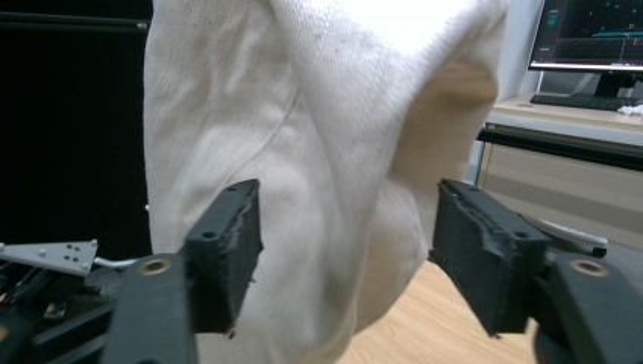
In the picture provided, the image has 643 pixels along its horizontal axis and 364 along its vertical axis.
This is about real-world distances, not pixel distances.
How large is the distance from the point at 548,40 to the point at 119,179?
1.843 metres

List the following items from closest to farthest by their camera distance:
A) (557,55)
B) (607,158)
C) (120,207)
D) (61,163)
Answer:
(607,158), (61,163), (120,207), (557,55)

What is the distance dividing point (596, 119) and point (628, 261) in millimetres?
814

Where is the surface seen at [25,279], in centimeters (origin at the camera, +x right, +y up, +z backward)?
(-26.5, -8.8, -29.4)

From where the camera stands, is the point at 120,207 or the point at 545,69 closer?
the point at 120,207

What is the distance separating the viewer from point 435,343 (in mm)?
429

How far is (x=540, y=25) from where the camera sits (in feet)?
4.720

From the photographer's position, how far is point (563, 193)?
4.256 feet

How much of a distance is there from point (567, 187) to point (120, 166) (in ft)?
5.505

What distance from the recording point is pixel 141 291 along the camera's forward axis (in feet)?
0.201

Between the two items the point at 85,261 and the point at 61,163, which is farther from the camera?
the point at 61,163

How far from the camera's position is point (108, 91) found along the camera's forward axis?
1047mm

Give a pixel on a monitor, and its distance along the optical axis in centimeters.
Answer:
(592, 35), 134.0 centimeters

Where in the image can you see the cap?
(319, 152)

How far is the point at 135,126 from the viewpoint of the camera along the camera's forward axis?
44.77 inches

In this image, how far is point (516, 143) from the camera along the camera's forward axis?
1059 millimetres

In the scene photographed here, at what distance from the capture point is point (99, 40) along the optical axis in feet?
3.236

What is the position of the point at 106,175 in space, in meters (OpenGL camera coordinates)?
(-0.743, 0.022, -1.138)

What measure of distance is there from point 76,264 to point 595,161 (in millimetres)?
1154
